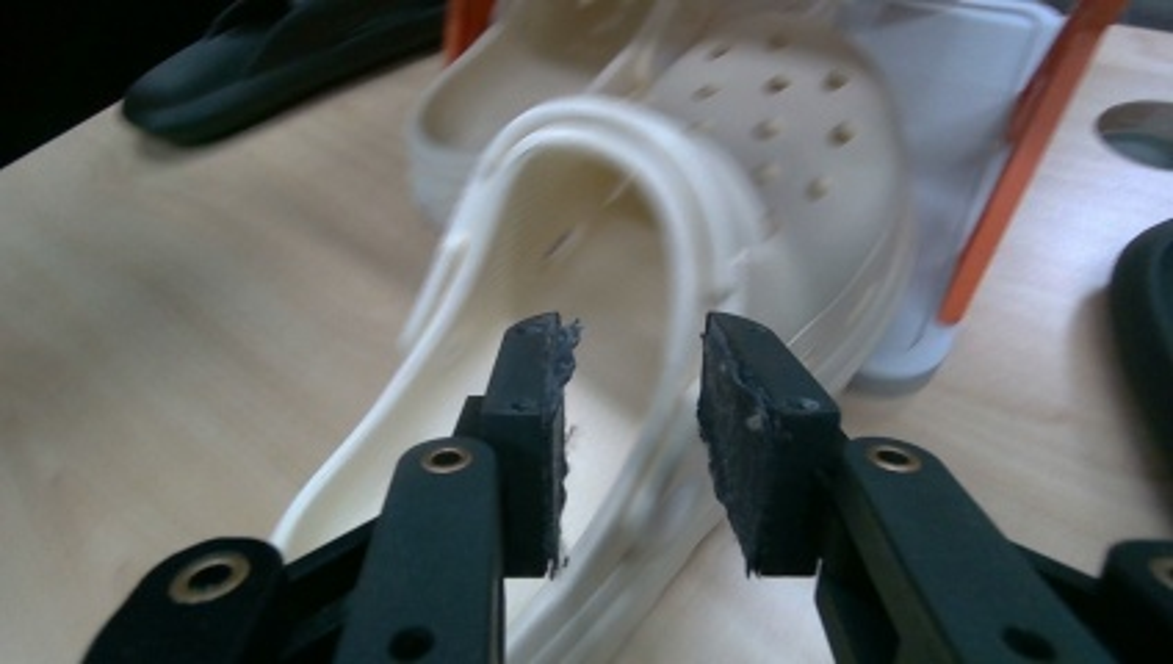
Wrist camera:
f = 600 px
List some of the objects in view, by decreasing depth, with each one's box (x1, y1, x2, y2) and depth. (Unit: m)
black sandal: [122, 0, 445, 144]; 0.344 m
black sandal: [1109, 219, 1173, 454]; 0.195 m

